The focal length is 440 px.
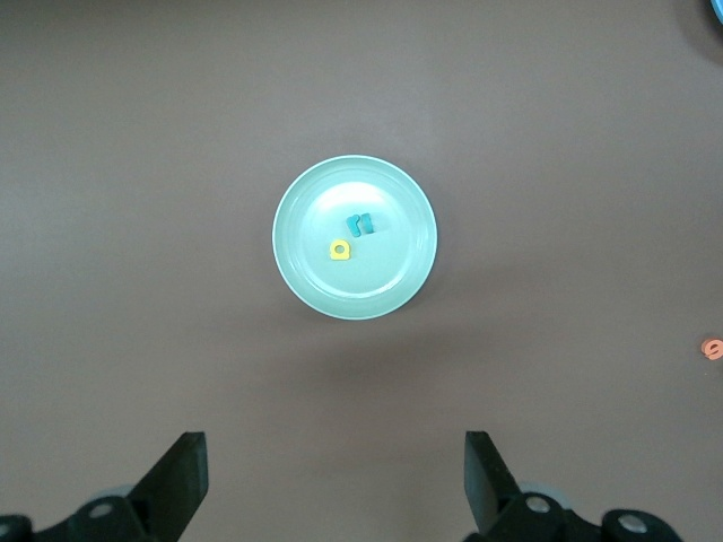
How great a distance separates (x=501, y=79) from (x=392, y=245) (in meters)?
0.235

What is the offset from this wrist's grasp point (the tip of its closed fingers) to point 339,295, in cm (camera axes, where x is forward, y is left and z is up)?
(38.8, 2.2, 3.8)

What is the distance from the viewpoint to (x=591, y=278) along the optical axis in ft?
1.805

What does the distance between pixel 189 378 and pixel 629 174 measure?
0.621 metres

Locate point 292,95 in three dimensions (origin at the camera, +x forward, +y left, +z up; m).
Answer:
(0.527, 0.088, 0.218)

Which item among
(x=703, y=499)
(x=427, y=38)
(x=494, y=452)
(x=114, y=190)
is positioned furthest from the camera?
(x=703, y=499)

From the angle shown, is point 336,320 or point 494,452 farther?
point 336,320

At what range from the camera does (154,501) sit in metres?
0.114

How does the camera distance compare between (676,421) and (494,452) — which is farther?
(676,421)

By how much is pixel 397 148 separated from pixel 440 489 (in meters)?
0.460

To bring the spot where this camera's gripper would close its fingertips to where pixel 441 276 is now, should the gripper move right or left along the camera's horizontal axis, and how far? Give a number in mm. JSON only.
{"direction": "right", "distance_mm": 107}

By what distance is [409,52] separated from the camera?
515 millimetres

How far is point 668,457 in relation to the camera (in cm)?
58.5

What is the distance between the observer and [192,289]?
0.568 m

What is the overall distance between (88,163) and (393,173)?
1.259 ft

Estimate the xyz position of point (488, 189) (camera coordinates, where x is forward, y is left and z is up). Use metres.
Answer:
(0.537, -0.152, 0.107)

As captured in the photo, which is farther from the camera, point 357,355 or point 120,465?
point 120,465

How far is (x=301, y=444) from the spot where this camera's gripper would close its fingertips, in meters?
0.471

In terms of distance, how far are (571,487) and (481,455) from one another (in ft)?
1.894

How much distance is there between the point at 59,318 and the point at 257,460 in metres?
0.327

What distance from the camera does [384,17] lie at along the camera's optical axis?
0.511m

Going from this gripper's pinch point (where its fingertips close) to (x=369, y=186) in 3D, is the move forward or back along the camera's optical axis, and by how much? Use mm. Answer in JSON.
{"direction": "forward", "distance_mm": 371}

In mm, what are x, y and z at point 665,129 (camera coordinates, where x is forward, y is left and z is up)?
(519, -360, 176)

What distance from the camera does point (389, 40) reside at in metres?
0.514

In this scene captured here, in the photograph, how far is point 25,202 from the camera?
55.7 cm

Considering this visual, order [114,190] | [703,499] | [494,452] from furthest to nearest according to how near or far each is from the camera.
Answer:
1. [703,499]
2. [114,190]
3. [494,452]

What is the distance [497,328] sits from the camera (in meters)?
0.564
